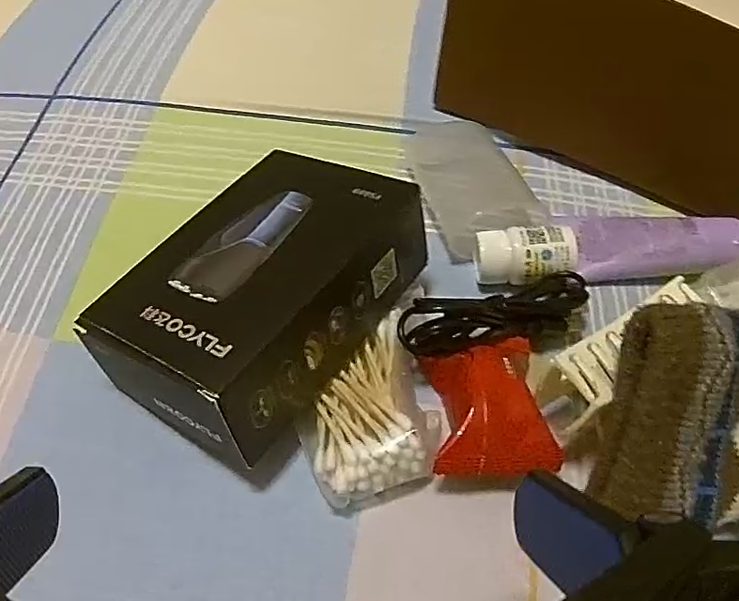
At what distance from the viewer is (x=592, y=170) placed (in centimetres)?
39.4

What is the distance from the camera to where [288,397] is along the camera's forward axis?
0.823 feet

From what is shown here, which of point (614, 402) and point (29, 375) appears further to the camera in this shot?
point (29, 375)

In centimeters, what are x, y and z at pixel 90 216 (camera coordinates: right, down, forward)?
(-14.4, -4.4, 34.1)

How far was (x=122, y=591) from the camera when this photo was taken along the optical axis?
0.233 m

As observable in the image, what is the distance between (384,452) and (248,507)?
5.7 centimetres

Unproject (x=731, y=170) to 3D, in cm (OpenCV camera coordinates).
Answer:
(19.9, -7.0, 34.2)

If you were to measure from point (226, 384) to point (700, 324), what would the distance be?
16.9 centimetres

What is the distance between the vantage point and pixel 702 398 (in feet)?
0.790

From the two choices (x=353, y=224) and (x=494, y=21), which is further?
(x=494, y=21)

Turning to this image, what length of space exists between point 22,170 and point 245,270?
0.628 ft

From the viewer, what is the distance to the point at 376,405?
26.5 centimetres

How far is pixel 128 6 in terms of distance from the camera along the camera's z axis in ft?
1.508

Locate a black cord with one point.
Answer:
[483,310]

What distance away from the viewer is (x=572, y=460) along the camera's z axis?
281mm

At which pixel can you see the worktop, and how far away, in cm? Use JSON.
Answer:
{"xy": [210, 20], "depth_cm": 45.1}

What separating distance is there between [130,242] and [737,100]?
1.034 feet

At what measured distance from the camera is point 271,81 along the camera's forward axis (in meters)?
0.414

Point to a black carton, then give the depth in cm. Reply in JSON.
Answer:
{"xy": [267, 292], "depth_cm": 24.9}

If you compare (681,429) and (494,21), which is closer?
(681,429)

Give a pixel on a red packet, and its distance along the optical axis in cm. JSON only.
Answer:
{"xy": [483, 404], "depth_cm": 25.9}
